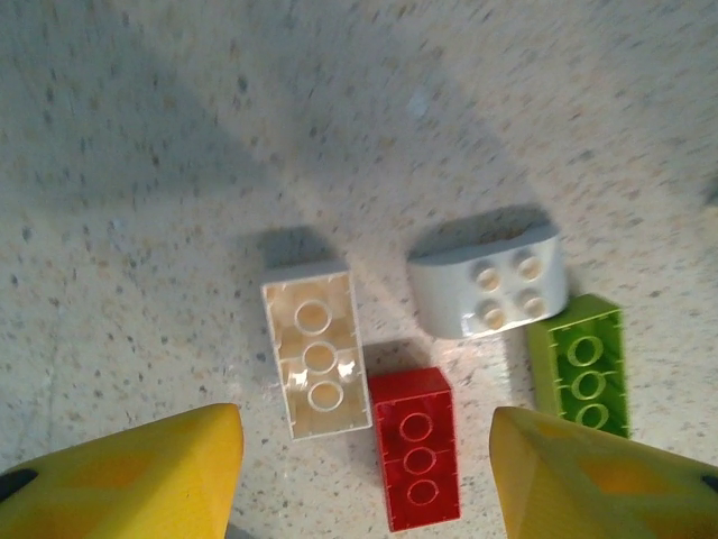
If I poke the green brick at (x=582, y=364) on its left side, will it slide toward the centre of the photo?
No.
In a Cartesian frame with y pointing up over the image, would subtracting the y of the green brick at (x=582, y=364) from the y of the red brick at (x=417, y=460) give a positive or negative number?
Negative.
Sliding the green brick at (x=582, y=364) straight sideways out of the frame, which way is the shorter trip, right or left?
Right.
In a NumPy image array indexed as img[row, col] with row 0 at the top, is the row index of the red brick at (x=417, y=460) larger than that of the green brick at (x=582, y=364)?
Yes.
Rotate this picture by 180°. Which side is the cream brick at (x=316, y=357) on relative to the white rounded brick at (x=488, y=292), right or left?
Right.
